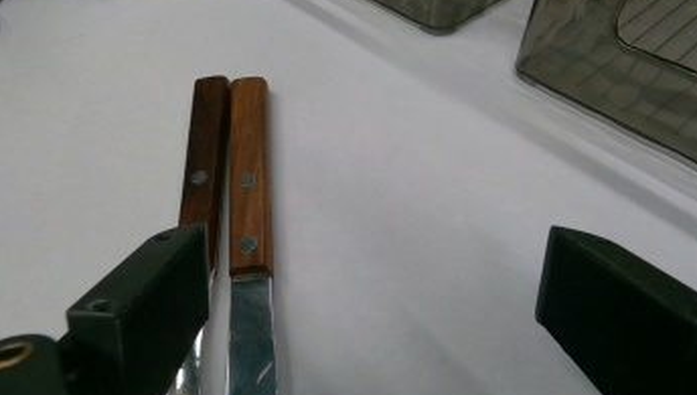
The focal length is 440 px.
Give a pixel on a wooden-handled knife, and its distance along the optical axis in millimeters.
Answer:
[248, 165], 161 millimeters

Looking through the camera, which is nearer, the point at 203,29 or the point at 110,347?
the point at 110,347

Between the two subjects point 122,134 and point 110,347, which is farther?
point 122,134

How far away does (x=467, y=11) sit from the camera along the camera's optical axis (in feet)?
0.739

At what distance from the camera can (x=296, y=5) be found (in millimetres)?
249

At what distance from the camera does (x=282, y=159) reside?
0.176 meters

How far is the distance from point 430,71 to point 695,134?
10.3cm

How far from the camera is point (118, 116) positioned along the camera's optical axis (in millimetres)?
196

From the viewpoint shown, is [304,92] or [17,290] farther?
[304,92]

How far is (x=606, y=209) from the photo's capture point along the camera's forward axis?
156 millimetres

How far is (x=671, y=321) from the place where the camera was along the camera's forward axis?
6.5cm

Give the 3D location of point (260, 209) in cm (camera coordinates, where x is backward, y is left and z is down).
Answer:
(-14.9, 3.0, 0.4)

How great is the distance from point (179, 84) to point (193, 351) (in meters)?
0.135

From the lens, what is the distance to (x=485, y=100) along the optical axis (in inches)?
7.62

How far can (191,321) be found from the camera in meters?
0.085

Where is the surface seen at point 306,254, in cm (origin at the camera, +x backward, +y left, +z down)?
(-14.8, 1.4, 1.9)

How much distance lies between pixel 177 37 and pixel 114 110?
0.196 feet

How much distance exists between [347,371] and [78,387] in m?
0.077
